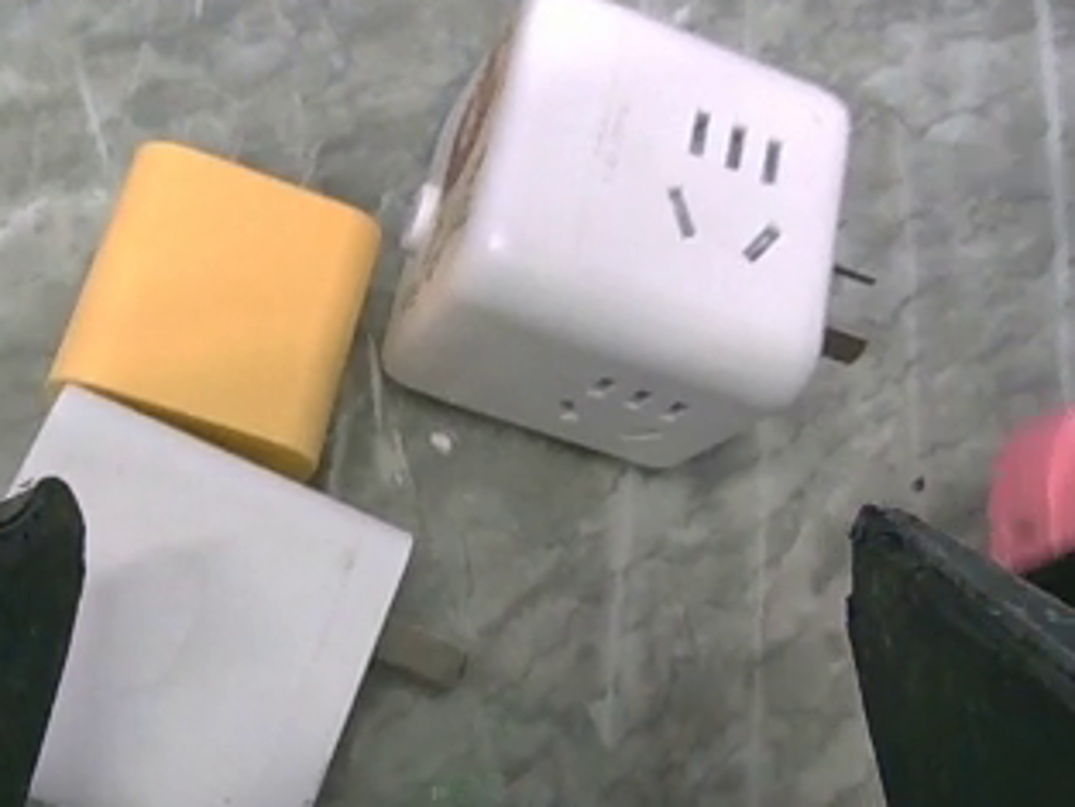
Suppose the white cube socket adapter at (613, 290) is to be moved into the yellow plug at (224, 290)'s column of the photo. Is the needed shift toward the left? yes
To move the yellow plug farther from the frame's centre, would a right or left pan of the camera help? right
